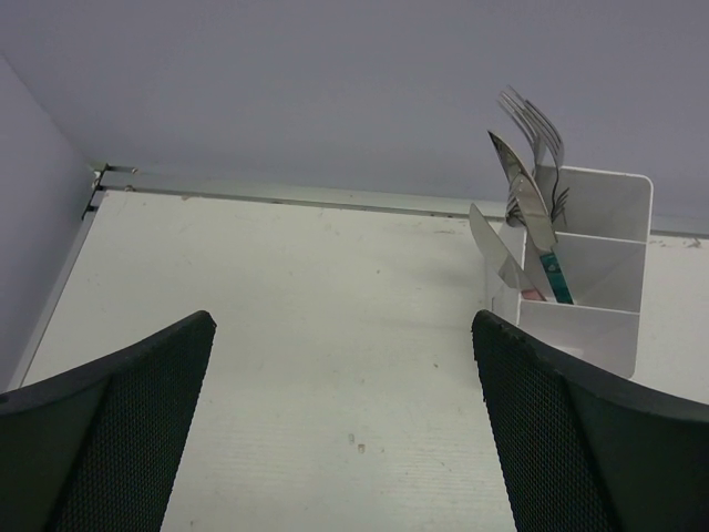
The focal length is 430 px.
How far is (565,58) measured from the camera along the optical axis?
0.347 m

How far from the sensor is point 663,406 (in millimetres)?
66

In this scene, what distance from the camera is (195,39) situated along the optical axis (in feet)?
1.193

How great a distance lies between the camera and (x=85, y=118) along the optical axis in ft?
1.477

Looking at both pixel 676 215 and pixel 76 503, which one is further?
pixel 676 215

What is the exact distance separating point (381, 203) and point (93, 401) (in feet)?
1.391

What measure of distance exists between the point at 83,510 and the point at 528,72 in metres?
0.402

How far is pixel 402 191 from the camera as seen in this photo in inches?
19.89

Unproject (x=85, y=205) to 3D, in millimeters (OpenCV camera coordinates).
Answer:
(-320, -74, 496)

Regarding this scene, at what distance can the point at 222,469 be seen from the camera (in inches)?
13.91

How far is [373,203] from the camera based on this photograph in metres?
0.490

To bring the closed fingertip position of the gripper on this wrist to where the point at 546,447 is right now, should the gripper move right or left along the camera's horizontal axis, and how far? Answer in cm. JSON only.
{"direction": "right", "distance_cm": 4.6}

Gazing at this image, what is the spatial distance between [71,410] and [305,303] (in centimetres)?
34.3

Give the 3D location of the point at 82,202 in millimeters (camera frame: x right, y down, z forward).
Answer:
(-324, -78, 496)

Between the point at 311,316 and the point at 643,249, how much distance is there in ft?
0.938

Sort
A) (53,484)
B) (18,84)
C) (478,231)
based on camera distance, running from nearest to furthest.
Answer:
(53,484), (478,231), (18,84)

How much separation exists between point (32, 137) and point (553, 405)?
533 mm

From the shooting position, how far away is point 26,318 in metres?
0.425

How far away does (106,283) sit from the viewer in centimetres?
42.9

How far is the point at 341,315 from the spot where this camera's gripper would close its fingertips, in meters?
0.271

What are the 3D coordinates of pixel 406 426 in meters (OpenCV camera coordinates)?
(0.038, 0.135, 0.373)

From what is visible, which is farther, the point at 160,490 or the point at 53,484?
the point at 160,490

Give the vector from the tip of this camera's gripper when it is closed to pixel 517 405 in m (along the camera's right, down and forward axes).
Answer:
(0.046, 0.009, -0.043)

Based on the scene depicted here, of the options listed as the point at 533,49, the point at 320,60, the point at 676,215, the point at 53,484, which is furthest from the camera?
the point at 676,215

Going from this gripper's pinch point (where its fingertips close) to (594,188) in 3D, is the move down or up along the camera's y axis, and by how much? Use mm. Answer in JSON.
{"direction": "up", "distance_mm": 89}

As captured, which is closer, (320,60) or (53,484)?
(53,484)

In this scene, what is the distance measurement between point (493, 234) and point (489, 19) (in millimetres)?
181
